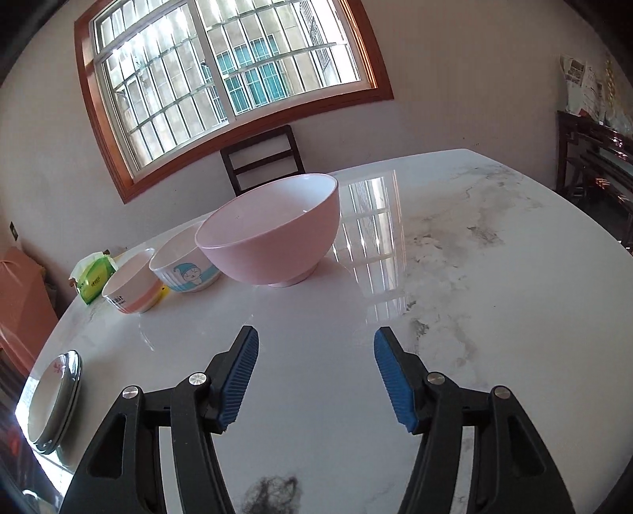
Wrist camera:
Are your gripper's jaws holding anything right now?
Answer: No, your gripper's jaws are open and empty.
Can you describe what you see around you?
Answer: Your open black gripper with blue pads is over a glossy white marbled table. Several bowls and a green packet sit on the table, including a large pink bowl. Behind it are a dark chair and a barred window with a brown frame.
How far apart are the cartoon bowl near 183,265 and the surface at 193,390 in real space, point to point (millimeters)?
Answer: Around 214 mm, point to point.
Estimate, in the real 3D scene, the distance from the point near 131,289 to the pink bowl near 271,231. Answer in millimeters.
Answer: Roughly 238 mm.
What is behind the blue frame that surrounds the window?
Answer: The window frame is brown, not blue, and metal bars and a building can be seen through it.
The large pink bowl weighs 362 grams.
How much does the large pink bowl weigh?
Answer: 362 grams
